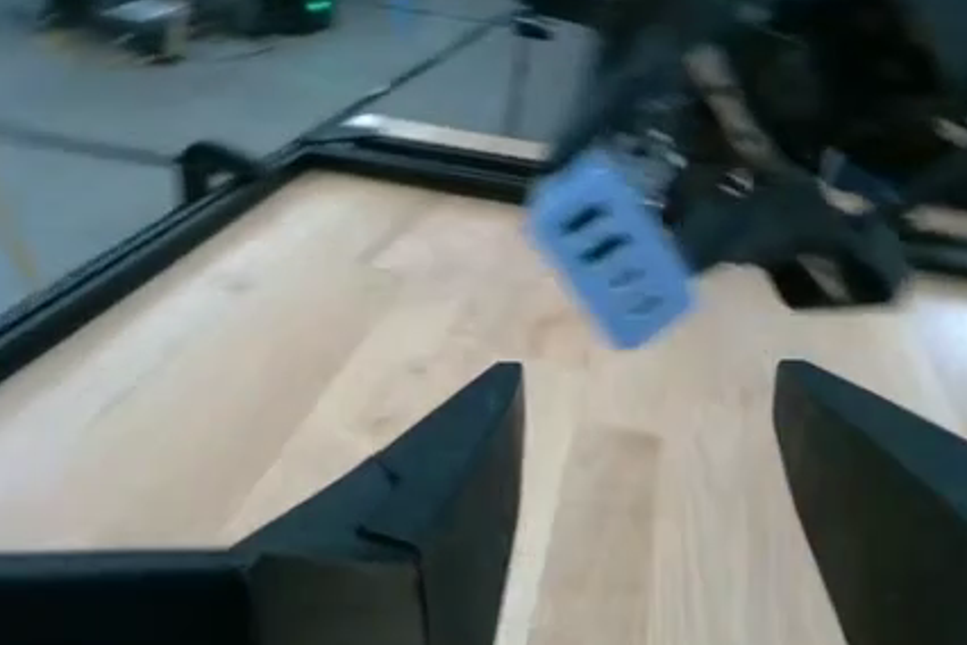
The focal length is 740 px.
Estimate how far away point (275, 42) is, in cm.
428.5
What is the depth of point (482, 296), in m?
0.519
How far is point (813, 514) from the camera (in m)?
0.092
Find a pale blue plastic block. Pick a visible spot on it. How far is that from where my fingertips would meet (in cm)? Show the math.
Where the fingertips would meet: at (646, 385), depth ~ 11.0 cm
Pale blue plastic block: at (595, 228), depth ~ 18.7 cm
Forward = object depth - fingertip depth = 18.7 - 11.0 = 7.7 cm
Right of the fingertips ~ -0.6 cm
Down from the fingertips ~ -2.6 cm
Distance = sqrt(forward**2 + right**2 + down**2) = sqrt(7.7**2 + (-0.6)**2 + (-2.6)**2) = 8.1 cm
